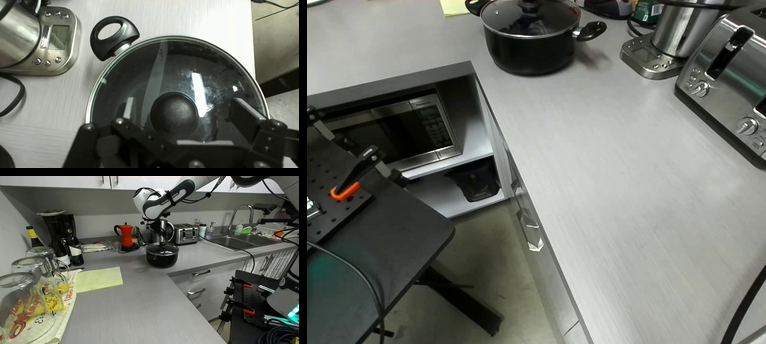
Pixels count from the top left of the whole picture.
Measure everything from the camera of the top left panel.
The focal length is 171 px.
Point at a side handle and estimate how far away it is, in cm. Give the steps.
Position in the image: (109, 45)
Edge pixels: (92, 49), (131, 21)
Apparent size = √((131 − 92)² + (49 − 21)²) = 48 px
Physical size ≈ 8.0 cm
Depth = focal length × physical size ÷ apparent size = 171 × 8.0 ÷ 48 = 28.5 cm
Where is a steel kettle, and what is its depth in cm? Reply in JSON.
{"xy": [17, 37], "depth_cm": 34.3}
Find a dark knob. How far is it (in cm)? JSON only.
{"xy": [174, 114], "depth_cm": 21.1}
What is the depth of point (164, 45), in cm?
27.6
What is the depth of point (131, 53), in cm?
27.6
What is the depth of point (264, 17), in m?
1.402
